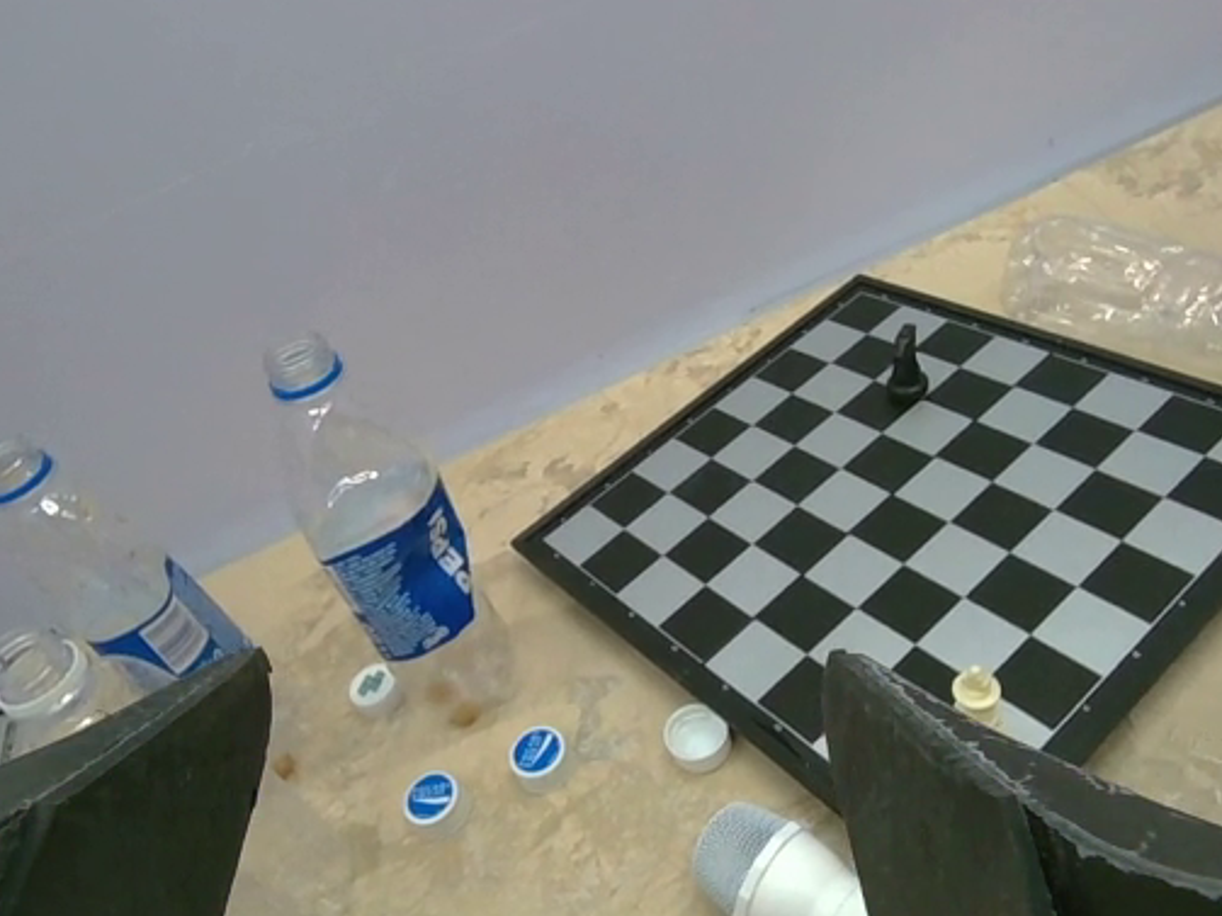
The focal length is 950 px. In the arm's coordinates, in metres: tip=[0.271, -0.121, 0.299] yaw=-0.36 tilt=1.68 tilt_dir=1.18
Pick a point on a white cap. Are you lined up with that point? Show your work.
White cap: pixel (696, 737)
Spot straight below the gripper: below the image
Gap right in the image ≈ -0.022 m
Gap up in the image ≈ 0.173 m
Image right, in the arm's axes = (cos(yaw), sin(yaw)) = (cos(-0.36), sin(-0.36)) = (0.936, -0.352)
Image up, in the arm's axes = (-sin(yaw), cos(yaw)) = (0.352, 0.936)
Move = gap right * image right + gap up * image up = -0.022 * (0.936, -0.352) + 0.173 * (0.352, 0.936) = (0.040, 0.170) m
New position = tip + move = (0.271, -0.121) + (0.040, 0.170) = (0.311, 0.049) m
Length of the move = sqrt(0.040^2 + 0.170^2) = 0.175 m
Lined up (within 0.02 m)? 0.175 >= 0.02, so no
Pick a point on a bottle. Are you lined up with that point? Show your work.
Bottle: pixel (377, 521)
Spot straight below the gripper: below the image
Gap right in the image ≈ -0.133 m
Gap up in the image ≈ 0.220 m
Image right, in the arm's axes = (cos(yaw), sin(yaw)) = (cos(-0.36), sin(-0.36)) = (0.936, -0.352)
Image up, in the arm's axes = (-sin(yaw), cos(yaw)) = (0.352, 0.936)
Move = gap right * image right + gap up * image up = -0.133 * (0.936, -0.352) + 0.220 * (0.352, 0.936) = (-0.047, 0.253) m
New position = tip + move = (0.271, -0.121) + (-0.047, 0.253) = (0.224, 0.132) m
Length of the move = sqrt((-0.047)^2 + 0.253^2) = 0.257 m
Lined up (within 0.02 m)? 0.257 >= 0.02, so no
